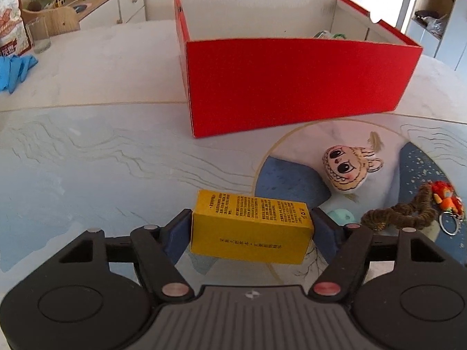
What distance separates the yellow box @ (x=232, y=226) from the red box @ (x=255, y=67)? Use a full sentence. The segment joining the yellow box @ (x=232, y=226) and the red box @ (x=255, y=67) has a length of 0.142 m.
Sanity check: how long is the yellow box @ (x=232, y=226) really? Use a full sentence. The longest side of the yellow box @ (x=232, y=226) is approximately 0.062 m.
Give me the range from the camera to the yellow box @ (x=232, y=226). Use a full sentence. In this image, the depth of the yellow box @ (x=232, y=226) is roughly 0.126 m.
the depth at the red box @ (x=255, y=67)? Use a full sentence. By my estimate, the red box @ (x=255, y=67) is 0.215 m from the camera.
